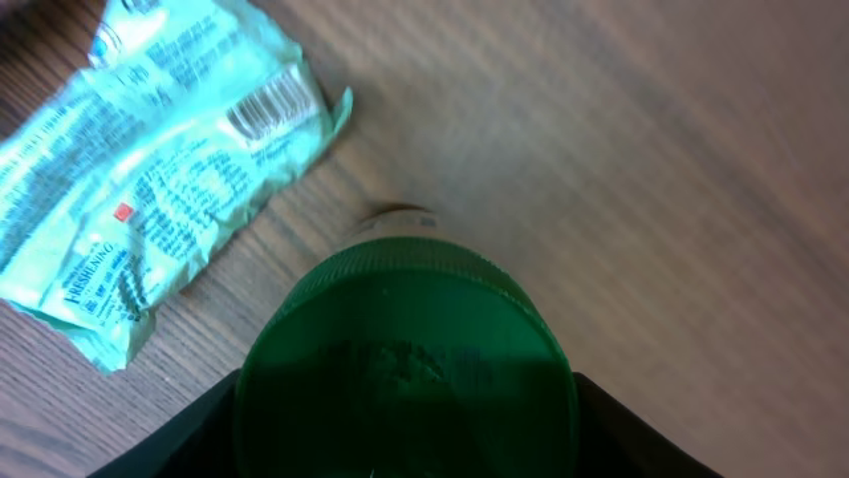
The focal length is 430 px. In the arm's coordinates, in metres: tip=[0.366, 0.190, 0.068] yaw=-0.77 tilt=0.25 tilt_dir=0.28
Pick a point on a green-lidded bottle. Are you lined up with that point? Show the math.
Green-lidded bottle: at (405, 380)
Where the gripper would land: (419, 395)
Offset right in the image ~ -0.005 m
Offset up in the image ~ 0.016 m
Image right, in the arm's axes = (cos(yaw), sin(yaw)) = (cos(-0.77), sin(-0.77)) = (0.718, -0.696)
Image up, in the arm's axes = (-sin(yaw), cos(yaw)) = (0.696, 0.718)
Move = offset right * image right + offset up * image up = -0.005 * (0.718, -0.696) + 0.016 * (0.696, 0.718) = (0.008, 0.015) m
New position = tip + move = (0.366, 0.190) + (0.008, 0.015) = (0.374, 0.205) m
Distance to move = sqrt(0.008**2 + 0.015**2) = 0.017 m
Lined up (within 0.02 m)? 0.017 < 0.02, so yes
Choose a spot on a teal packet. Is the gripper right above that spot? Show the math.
Teal packet: at (146, 163)
Where the gripper would land: (419, 395)
Offset right in the image ~ -0.077 m
Offset up in the image ~ 0.048 m
Image right, in the arm's axes = (cos(yaw), sin(yaw)) = (cos(-0.77), sin(-0.77)) = (0.718, -0.696)
Image up, in the arm's axes = (-sin(yaw), cos(yaw)) = (0.696, 0.718)
Move = offset right * image right + offset up * image up = -0.077 * (0.718, -0.696) + 0.048 * (0.696, 0.718) = (-0.022, 0.088) m
New position = tip + move = (0.366, 0.190) + (-0.022, 0.088) = (0.344, 0.278) m
Distance to move = sqrt((-0.022)**2 + 0.088**2) = 0.091 m
Lined up (within 0.02 m)? 0.091 >= 0.02, so no
